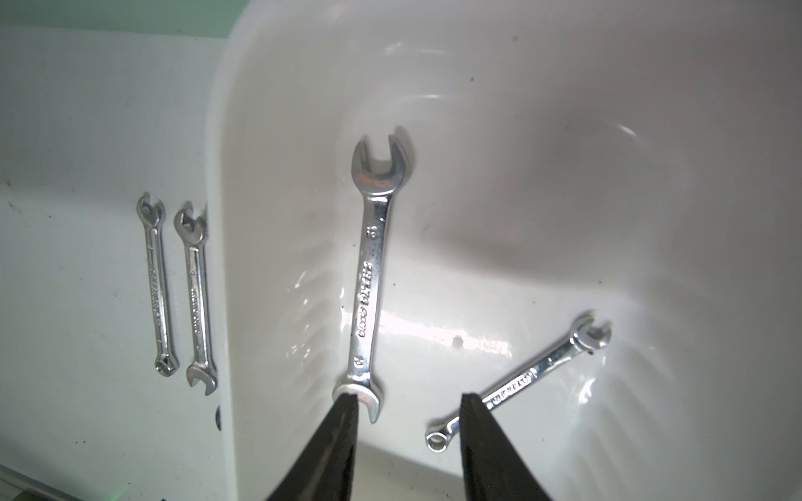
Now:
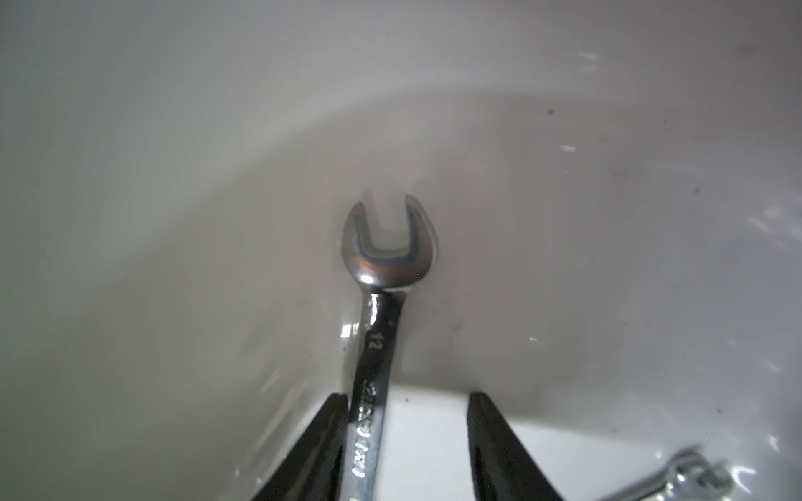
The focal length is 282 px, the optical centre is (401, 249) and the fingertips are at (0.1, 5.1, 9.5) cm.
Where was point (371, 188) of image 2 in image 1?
[368, 131]
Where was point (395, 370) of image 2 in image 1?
[386, 255]
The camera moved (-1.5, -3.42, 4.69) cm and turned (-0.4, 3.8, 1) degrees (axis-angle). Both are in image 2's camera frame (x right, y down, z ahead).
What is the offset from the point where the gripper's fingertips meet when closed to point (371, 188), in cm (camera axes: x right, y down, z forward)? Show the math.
Match in image 1: (368, 131)
Lens distortion: small, but non-square pixels can throw off triangulation
Estimated depth: about 7.7 cm
Right of the camera = (x - centre x) * depth / focal length = (371 - 401) * 7.7 / 282 = -0.8 cm
Down from the camera = (y - centre y) * depth / focal length = (188 - 249) * 7.7 / 282 = -1.7 cm
From the fingertips = (right, down, depth) - fingertips = (-0.8, -1.7, 7.7) - (0.1, 5.1, 9.5) = (-0.9, -6.8, -1.8) cm
Between the fingers? no
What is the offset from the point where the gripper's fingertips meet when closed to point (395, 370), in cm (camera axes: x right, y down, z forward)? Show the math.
Match in image 1: (386, 255)
Lens distortion: small
Corrected for the turn = (386, 255) rotated by (0.4, -3.8, -1) degrees = (367, 253)
Disparity in y = 253 - 370 = -117 px
Pixels from centre = 253 - 249 = 4 px
Depth = (focal length * move down - pixels from centre * move ahead) / disparity = (282 * (-3.42) - 4 * 4.69) / (-117) = (-964.44 - 18.76) / (-117) = -983.2 / (-117) = 8.4 cm
Right of the camera: about -0.2 cm
Down from the camera: about 3.4 cm
From the fingertips = (right, down, depth) - fingertips = (-0.2, 3.4, 8.4) - (0.1, 5.1, 9.5) = (-0.3, -1.7, -1.1) cm
Between the fingers? no
